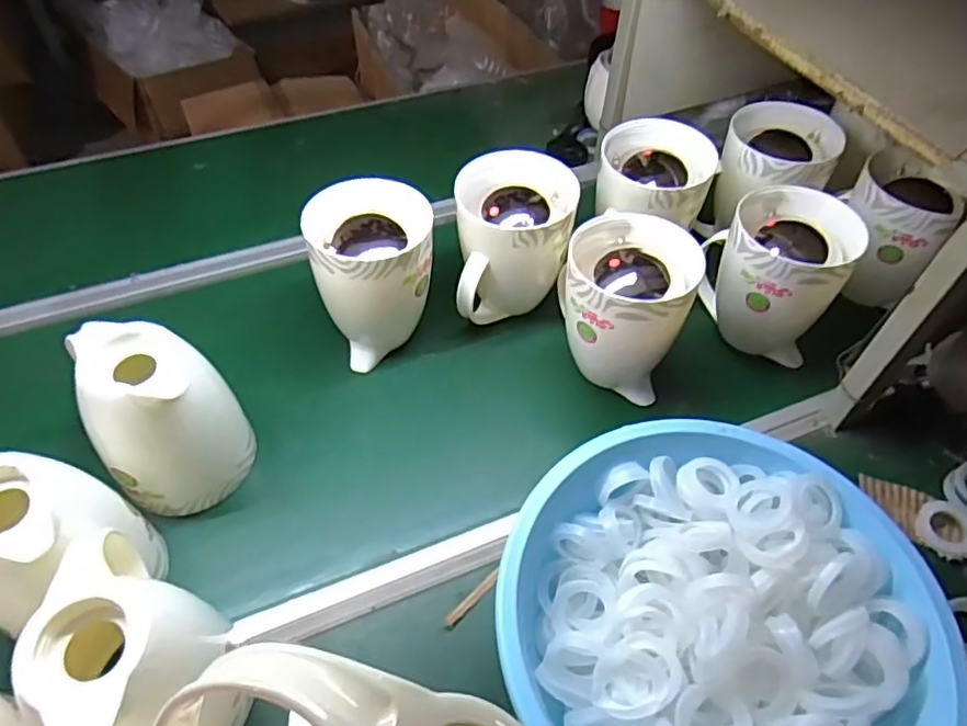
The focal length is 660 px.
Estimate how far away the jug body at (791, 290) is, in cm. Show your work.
Opposite edges: (823, 191), (735, 349)
Actual span ≈ 23.7 cm
Span in pixels = √((823 - 735)² + (349 - 191)²) = 181 px
Depth = focal length × actual span / span in pixels = 660 × 23.7 / 181 = 86.4 cm
